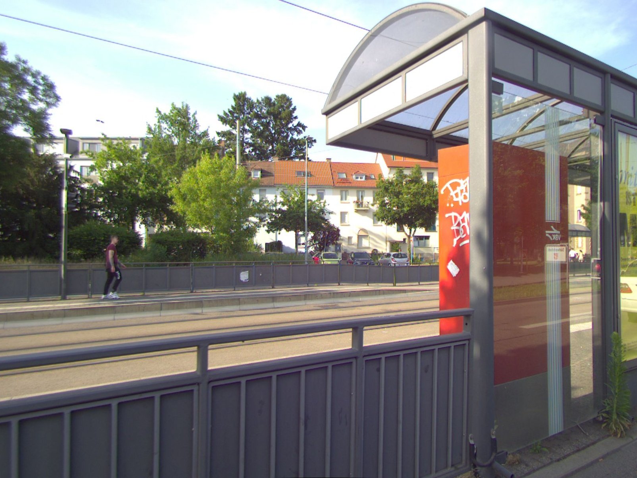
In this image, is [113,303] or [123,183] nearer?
[113,303]

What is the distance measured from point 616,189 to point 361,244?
5144 cm

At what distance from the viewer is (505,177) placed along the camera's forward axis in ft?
8.51

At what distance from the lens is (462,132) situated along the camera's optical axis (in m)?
2.30

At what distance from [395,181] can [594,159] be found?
142 feet

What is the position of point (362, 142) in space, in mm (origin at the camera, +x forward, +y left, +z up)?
(4052, -450, 955)

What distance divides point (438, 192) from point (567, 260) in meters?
1.02

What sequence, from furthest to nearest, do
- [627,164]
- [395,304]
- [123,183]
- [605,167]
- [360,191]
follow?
[360,191] > [123,183] > [395,304] > [627,164] > [605,167]

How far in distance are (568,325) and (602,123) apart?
4.52 metres

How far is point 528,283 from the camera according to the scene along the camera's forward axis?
270 centimetres

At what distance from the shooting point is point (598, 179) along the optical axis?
2.90 meters

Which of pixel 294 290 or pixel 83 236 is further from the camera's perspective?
pixel 83 236

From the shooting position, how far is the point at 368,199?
54.5 metres

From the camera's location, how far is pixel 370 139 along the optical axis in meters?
4.03

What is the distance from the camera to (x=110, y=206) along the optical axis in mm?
26822

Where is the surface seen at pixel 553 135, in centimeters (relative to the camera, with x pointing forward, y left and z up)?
(267, -162, 69)

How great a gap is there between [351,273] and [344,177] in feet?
131

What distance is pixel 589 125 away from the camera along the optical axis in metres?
2.92

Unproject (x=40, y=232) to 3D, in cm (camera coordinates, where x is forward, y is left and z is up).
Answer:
(2261, 1575, 33)

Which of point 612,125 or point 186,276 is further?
point 186,276

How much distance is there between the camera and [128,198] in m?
27.1

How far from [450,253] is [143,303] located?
873 centimetres

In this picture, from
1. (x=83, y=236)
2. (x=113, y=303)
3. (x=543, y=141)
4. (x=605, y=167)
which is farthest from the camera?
(x=83, y=236)
